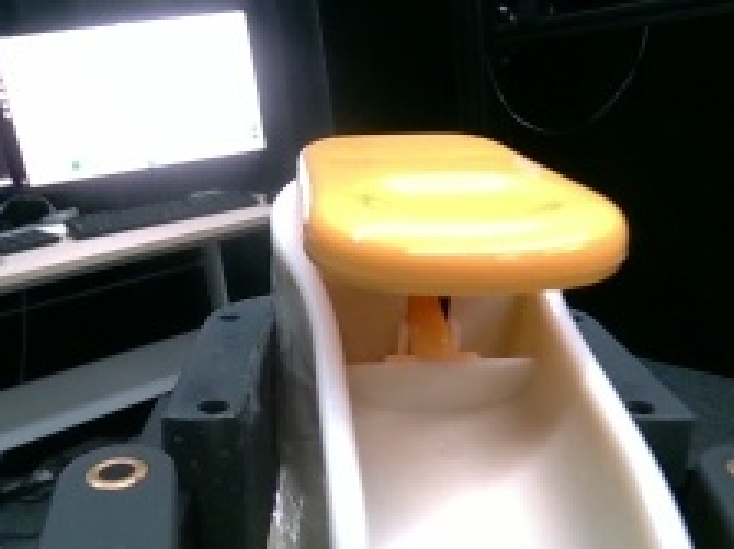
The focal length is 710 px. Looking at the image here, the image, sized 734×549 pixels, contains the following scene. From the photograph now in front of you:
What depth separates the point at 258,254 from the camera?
212.9 centimetres

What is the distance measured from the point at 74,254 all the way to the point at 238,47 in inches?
27.68

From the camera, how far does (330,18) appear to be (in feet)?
5.31

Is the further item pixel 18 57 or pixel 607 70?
pixel 18 57

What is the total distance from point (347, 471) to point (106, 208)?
184.8 centimetres

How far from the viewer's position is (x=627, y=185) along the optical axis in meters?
1.29

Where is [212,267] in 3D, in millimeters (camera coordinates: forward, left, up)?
(1870, 411, 17)

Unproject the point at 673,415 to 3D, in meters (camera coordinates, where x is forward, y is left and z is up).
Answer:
(0.079, -0.033, -0.015)

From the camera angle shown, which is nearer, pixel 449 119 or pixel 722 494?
pixel 722 494

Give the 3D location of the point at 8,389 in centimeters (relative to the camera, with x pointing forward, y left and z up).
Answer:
(167.1, 87.7, -28.0)

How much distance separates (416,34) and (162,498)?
1.48 m

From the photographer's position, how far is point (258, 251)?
212.6cm

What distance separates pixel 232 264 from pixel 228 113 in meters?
0.47

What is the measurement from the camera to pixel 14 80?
158.1 centimetres

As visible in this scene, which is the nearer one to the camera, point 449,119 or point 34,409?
point 449,119

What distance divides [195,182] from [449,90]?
77.2cm

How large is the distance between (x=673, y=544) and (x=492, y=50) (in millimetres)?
1403

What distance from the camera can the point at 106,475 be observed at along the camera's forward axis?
0.07 metres

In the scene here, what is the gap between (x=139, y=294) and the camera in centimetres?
194.4

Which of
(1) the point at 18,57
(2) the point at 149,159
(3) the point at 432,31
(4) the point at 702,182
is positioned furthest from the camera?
(2) the point at 149,159

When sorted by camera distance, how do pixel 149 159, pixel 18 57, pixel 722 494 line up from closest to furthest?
pixel 722 494
pixel 18 57
pixel 149 159

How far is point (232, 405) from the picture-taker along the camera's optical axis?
7.5 centimetres

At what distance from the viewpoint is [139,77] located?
5.579 feet
